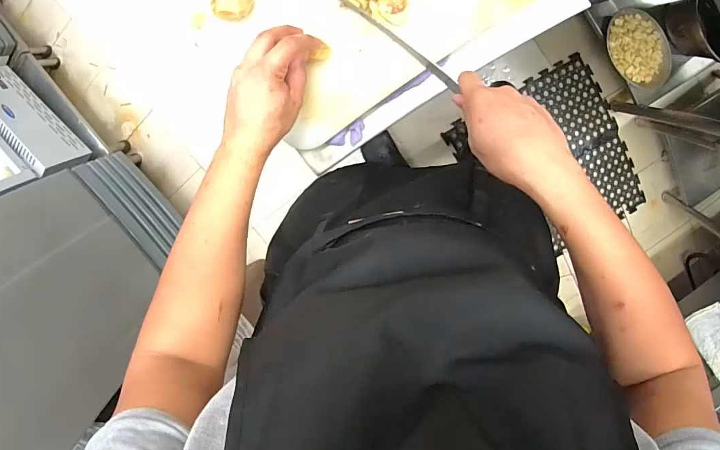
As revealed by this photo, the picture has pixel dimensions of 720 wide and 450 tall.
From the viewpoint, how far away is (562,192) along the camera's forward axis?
1.043 feet

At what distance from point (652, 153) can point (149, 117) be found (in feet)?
6.052

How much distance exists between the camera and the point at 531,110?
1.123 ft

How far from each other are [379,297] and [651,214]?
1.502 meters

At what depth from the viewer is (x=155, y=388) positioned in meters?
0.307

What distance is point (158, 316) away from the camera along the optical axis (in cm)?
36.1

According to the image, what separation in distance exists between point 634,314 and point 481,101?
0.746ft

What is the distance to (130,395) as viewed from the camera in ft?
0.983

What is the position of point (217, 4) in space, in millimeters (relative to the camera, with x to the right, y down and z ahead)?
(-150, -261, 410)

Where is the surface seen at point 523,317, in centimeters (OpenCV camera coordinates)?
(11.8, 6.0, 27.5)

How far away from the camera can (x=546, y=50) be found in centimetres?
118.9

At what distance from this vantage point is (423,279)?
28.8 cm

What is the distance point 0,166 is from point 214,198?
976mm

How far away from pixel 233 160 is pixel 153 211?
83.6 centimetres

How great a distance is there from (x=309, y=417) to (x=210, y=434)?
59mm

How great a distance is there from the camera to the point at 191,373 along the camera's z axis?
1.098ft

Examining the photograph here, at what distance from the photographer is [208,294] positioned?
37.8 centimetres

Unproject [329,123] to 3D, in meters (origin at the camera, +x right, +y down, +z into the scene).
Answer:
(-0.034, -0.123, 0.491)
